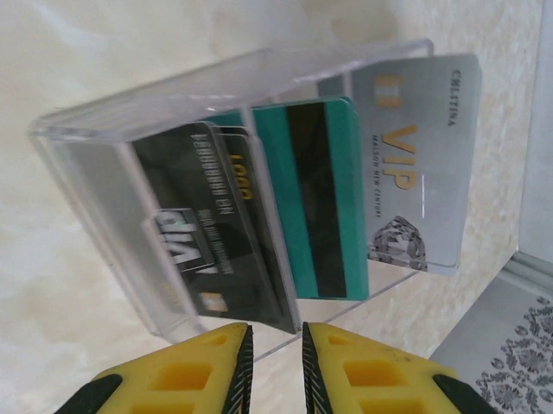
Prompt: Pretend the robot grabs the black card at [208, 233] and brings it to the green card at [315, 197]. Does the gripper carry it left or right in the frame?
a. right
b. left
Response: a

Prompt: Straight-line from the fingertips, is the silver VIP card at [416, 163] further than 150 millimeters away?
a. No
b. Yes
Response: a

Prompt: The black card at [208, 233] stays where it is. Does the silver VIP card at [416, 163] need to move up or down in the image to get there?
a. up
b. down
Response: b

